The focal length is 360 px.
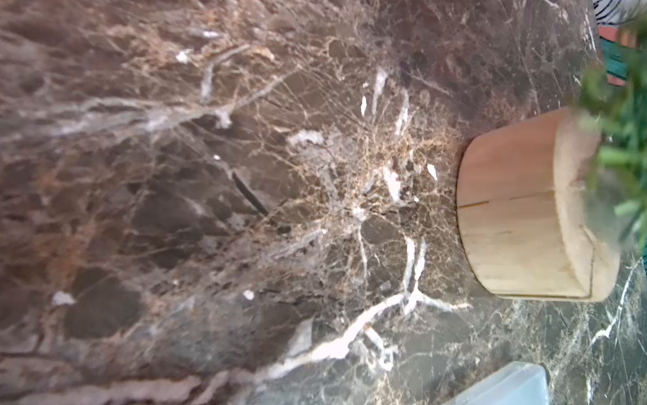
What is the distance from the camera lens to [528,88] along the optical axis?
0.258m

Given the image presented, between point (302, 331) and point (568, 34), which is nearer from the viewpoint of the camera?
point (302, 331)

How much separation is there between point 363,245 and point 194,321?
68 millimetres

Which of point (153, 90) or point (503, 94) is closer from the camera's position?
point (153, 90)

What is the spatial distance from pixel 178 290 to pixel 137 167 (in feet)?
0.110

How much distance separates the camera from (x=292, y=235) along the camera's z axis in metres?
0.127

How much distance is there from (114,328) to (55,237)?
25 mm

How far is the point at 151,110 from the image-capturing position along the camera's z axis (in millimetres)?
108

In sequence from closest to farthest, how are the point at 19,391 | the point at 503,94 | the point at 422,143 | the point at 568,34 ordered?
the point at 19,391, the point at 422,143, the point at 503,94, the point at 568,34

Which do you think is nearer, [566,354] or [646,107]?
[646,107]

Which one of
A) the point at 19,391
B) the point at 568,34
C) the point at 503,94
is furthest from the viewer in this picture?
the point at 568,34

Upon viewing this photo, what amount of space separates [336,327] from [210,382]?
0.152ft

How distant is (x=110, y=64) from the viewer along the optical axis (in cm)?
10.5

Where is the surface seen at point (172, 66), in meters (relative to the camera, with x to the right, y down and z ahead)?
(-0.044, -0.037, 0.114)

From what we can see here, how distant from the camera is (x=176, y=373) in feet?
0.328

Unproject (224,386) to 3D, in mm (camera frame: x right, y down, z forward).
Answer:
(-29, 51, 106)

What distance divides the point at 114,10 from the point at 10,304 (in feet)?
0.245

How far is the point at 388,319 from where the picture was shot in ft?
0.479

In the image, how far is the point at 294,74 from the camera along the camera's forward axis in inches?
5.45

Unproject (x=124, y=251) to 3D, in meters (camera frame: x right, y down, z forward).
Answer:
(-0.051, 0.012, 0.098)

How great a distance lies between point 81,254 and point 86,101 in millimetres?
37

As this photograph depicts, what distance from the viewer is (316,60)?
0.477 feet

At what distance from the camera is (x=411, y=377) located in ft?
0.488
